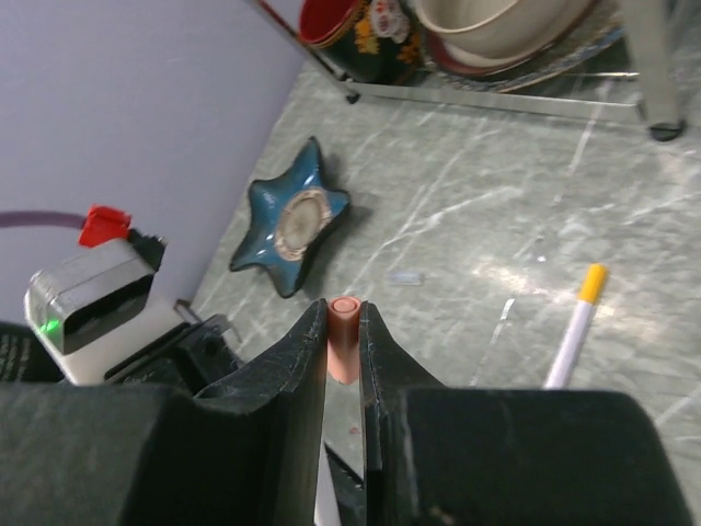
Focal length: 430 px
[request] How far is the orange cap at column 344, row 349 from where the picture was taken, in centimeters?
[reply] 14.7
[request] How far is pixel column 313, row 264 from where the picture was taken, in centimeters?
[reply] 55.2
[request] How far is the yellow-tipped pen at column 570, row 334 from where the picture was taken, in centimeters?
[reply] 32.6
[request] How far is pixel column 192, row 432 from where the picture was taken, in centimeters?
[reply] 3.9
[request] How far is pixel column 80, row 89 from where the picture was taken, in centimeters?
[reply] 56.8
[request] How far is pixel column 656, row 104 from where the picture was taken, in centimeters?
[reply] 30.6
